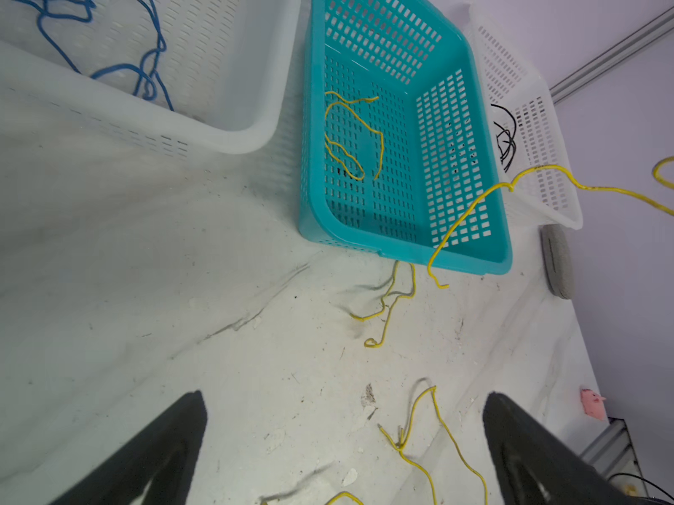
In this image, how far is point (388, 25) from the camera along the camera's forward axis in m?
0.389

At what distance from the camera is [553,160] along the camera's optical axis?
53.5cm

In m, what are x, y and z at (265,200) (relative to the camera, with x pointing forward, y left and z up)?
(0.299, 0.073, 0.051)

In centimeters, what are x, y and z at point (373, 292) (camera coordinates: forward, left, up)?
(34.1, -4.5, -4.4)

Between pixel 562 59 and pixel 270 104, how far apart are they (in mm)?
757

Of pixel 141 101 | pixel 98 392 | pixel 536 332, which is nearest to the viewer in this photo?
pixel 141 101

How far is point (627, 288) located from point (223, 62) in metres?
0.842

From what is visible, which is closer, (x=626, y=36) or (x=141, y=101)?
(x=141, y=101)

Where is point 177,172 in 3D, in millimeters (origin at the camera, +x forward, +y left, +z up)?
(262, 143, 67)

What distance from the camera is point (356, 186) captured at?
0.365 m

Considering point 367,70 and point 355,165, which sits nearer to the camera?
point 355,165

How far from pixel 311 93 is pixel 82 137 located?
184 millimetres

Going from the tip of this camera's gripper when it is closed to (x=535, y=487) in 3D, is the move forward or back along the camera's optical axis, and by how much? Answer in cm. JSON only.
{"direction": "back", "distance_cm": 1.9}

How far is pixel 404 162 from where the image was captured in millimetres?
428

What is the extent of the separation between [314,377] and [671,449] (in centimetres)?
77.4

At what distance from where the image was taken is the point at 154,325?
22.6 centimetres

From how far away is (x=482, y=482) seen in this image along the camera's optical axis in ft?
1.153

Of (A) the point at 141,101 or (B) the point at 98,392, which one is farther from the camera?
(B) the point at 98,392

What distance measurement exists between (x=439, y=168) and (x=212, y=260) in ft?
1.068

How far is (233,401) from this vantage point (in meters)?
0.239

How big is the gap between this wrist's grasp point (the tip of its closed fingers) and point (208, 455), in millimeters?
187

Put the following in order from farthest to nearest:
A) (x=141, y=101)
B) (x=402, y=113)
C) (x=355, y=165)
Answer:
(x=402, y=113), (x=355, y=165), (x=141, y=101)

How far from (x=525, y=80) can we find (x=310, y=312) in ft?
2.148

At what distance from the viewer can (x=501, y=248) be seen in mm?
325

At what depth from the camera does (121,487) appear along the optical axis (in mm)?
64

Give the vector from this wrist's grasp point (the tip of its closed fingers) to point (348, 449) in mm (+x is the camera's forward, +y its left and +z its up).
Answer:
(182, -9, -128)

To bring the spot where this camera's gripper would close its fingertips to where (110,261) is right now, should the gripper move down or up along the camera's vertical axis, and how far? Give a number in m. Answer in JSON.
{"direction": "up", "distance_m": 0.044}
